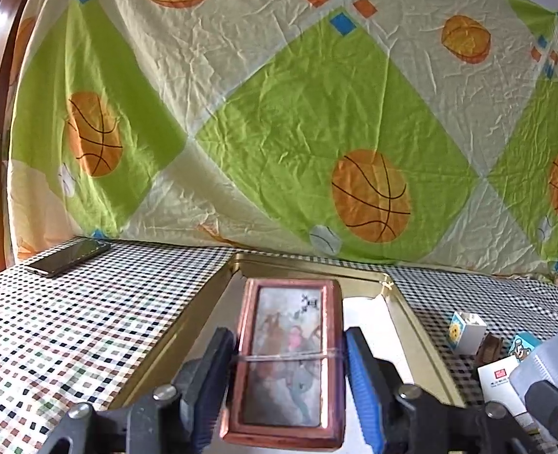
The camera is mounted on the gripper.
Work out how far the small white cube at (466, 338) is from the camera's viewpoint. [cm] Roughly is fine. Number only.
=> 25
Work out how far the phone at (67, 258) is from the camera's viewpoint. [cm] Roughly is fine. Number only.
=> 39
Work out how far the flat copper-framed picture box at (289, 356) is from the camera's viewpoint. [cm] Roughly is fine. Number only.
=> 10
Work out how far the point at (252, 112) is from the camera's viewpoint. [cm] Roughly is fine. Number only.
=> 46
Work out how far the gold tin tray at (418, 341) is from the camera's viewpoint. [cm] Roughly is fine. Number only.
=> 22
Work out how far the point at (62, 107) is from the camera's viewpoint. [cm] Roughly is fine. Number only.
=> 43
